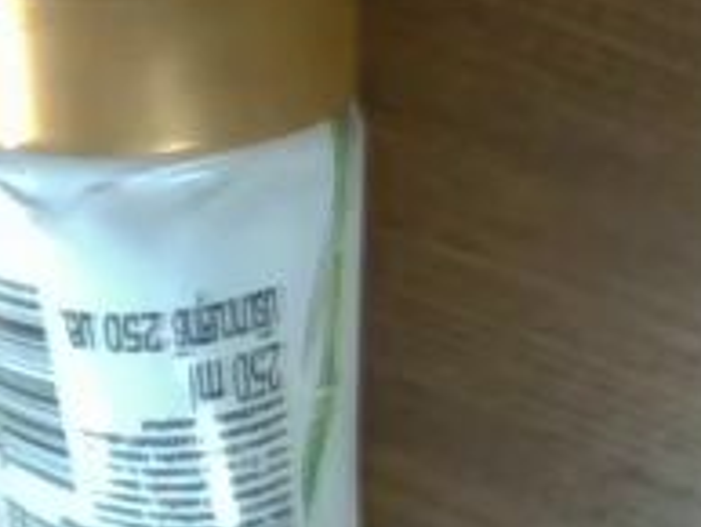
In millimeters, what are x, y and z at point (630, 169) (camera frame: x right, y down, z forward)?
(34, -12, 147)

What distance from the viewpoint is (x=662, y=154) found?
145 mm

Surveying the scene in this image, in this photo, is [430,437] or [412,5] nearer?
[412,5]

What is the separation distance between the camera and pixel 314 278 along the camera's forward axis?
4.88 inches

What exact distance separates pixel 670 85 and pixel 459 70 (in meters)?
0.025

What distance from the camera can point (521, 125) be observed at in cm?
14.7

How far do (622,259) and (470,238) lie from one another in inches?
0.76

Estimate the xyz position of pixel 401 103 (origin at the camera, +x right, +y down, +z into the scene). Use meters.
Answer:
(0.006, -0.020, 0.148)

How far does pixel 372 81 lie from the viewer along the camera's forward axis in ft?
0.485

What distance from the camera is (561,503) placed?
0.553ft

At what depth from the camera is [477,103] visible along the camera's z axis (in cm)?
14.7

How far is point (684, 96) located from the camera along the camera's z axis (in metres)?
0.142

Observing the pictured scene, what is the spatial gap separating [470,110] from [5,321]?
6.3cm

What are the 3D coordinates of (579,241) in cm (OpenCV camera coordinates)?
(2.9, -0.3, 15.2)

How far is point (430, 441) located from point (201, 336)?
0.059 m

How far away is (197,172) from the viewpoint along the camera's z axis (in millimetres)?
112

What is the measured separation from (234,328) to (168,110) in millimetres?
24

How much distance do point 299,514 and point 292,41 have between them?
55 millimetres

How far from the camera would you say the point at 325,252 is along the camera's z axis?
0.410 ft
